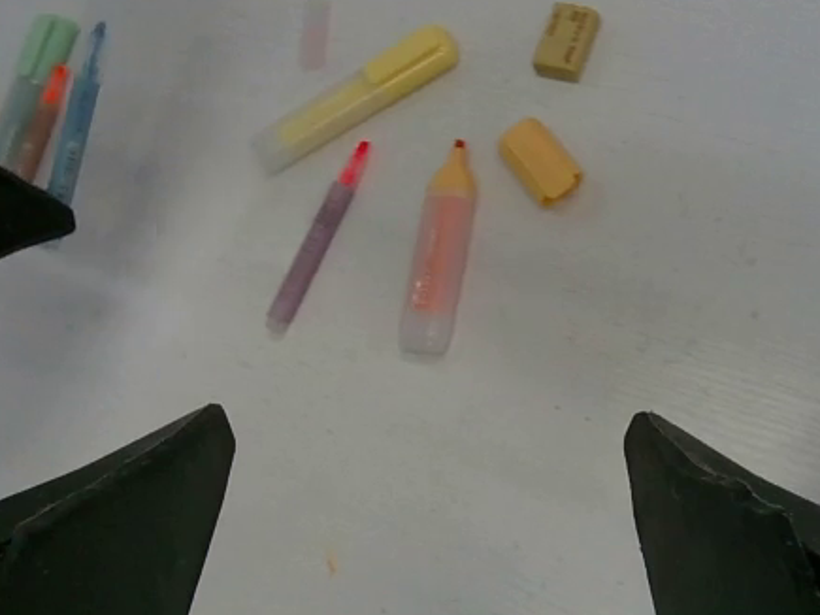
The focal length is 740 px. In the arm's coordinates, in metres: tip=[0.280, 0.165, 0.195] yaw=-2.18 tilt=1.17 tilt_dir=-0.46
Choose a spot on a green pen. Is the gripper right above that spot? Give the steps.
Green pen: at (49, 42)
Spot straight below the gripper: (579, 485)
Gap right in the picture ≈ -0.315 m
Gap up in the picture ≈ 0.271 m
Picture right, in the arm's axes = (cos(yaw), sin(yaw)) = (cos(-2.18), sin(-2.18)) = (-0.572, -0.820)
Picture up, in the arm's axes = (-sin(yaw), cos(yaw)) = (0.820, -0.572)
Move = gap right × picture right + gap up × picture up = -0.315 × (-0.572, -0.820) + 0.271 × (0.820, -0.572) = (0.402, 0.103) m
New position = tip + move = (0.280, 0.165) + (0.402, 0.103) = (0.682, 0.268) m
Length of the move = √(0.402² + 0.103²) = 0.415 m
Lined up (within 0.02 m)? 0.415 ≥ 0.02, so no
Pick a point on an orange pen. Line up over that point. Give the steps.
Orange pen: at (40, 127)
Spot straight below the gripper: (579, 485)
Gap right in the picture ≈ -0.320 m
Gap up in the picture ≈ 0.218 m
Picture right, in the arm's axes = (cos(yaw), sin(yaw)) = (cos(-2.18), sin(-2.18)) = (-0.572, -0.820)
Picture up, in the arm's axes = (-sin(yaw), cos(yaw)) = (0.820, -0.572)
Move = gap right × picture right + gap up × picture up = -0.320 × (-0.572, -0.820) + 0.218 × (0.820, -0.572) = (0.362, 0.138) m
New position = tip + move = (0.280, 0.165) + (0.362, 0.138) = (0.642, 0.303) m
Length of the move = √(0.362² + 0.138²) = 0.387 m
Lined up already (within 0.02 m)? 0.387 ≥ 0.02, so no
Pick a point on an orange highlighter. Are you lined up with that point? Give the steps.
Orange highlighter: at (447, 219)
Spot straight below the gripper: (579, 485)
Gap right in the picture ≈ -0.055 m
Gap up in the picture ≈ 0.120 m
Picture right, in the arm's axes = (cos(yaw), sin(yaw)) = (cos(-2.18), sin(-2.18)) = (-0.572, -0.820)
Picture up, in the arm's axes = (-sin(yaw), cos(yaw)) = (0.820, -0.572)
Move = gap right × picture right + gap up × picture up = -0.055 × (-0.572, -0.820) + 0.120 × (0.820, -0.572) = (0.130, -0.024) m
New position = tip + move = (0.280, 0.165) + (0.130, -0.024) = (0.410, 0.141) m
Length of the move = √(0.130² + (-0.024)²) = 0.132 m
Lined up (within 0.02 m)? 0.132 ≥ 0.02, so no
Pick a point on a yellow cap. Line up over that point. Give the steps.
Yellow cap: at (536, 155)
Spot straight below the gripper: (579, 485)
Gap right in the picture ≈ -0.011 m
Gap up in the picture ≈ 0.143 m
Picture right, in the arm's axes = (cos(yaw), sin(yaw)) = (cos(-2.18), sin(-2.18)) = (-0.572, -0.820)
Picture up, in the arm's axes = (-sin(yaw), cos(yaw)) = (0.820, -0.572)
Move = gap right × picture right + gap up × picture up = -0.011 × (-0.572, -0.820) + 0.143 × (0.820, -0.572) = (0.124, -0.073) m
New position = tip + move = (0.280, 0.165) + (0.124, -0.073) = (0.404, 0.092) m
Length of the move = √(0.124² + (-0.073)²) = 0.144 m
Lined up already (within 0.02 m)? 0.144 ≥ 0.02, so no
